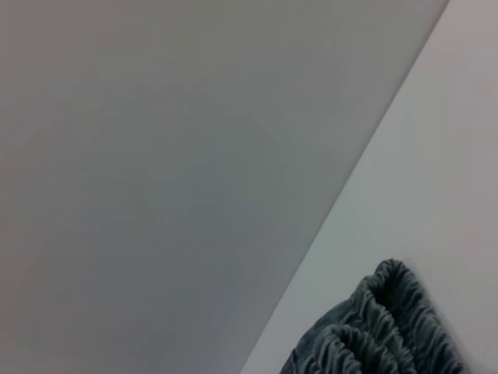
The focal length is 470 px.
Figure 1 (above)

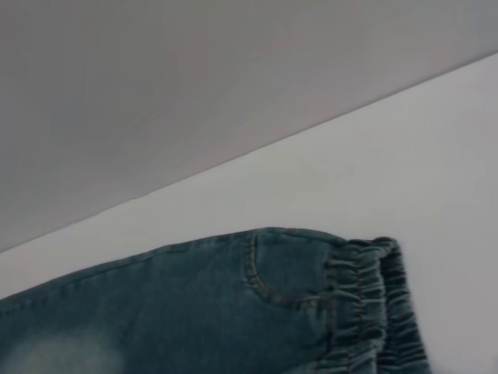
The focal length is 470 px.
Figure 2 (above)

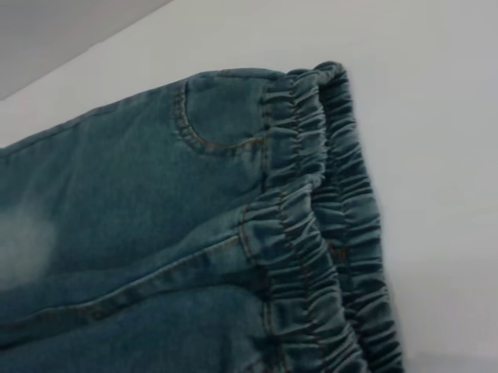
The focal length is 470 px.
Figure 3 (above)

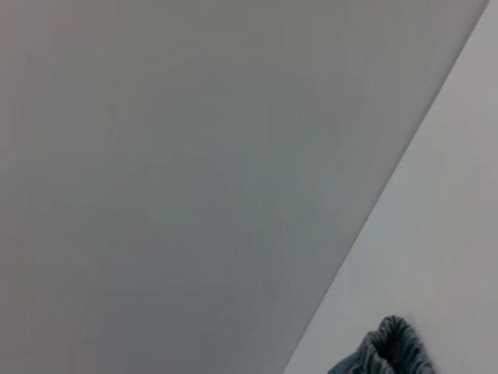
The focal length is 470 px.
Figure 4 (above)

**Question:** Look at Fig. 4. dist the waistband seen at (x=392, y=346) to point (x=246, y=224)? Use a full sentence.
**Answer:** Going straight from the waistband seen at (x=392, y=346) to point (x=246, y=224) covers 189 millimeters.

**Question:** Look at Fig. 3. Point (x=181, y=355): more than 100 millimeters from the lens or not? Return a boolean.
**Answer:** True

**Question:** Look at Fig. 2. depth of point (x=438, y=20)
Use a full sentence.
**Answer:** Point (x=438, y=20) has a depth from the camera of 418 millimeters.

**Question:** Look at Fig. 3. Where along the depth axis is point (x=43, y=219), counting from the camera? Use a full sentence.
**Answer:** Point (x=43, y=219) appears at a camera distance of 397 millimeters.

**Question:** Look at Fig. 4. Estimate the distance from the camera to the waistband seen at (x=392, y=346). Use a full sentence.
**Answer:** The depth of the waistband seen at (x=392, y=346) is 303 millimeters.

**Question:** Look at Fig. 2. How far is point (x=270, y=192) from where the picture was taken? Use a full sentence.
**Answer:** From the lens, point (x=270, y=192) is about 474 millimeters away.

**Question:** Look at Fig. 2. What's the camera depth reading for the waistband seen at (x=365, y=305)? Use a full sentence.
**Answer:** Along the camera's viewing axis, the waistband seen at (x=365, y=305) is 340 millimeters out.

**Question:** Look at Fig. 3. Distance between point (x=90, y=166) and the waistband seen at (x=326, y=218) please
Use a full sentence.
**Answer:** distance from point (x=90, y=166) to the waistband seen at (x=326, y=218) is roughly 219 millimeters

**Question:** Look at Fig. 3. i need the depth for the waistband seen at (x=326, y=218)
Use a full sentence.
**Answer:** From where the picture was taken, the waistband seen at (x=326, y=218) is about 270 millimeters away.

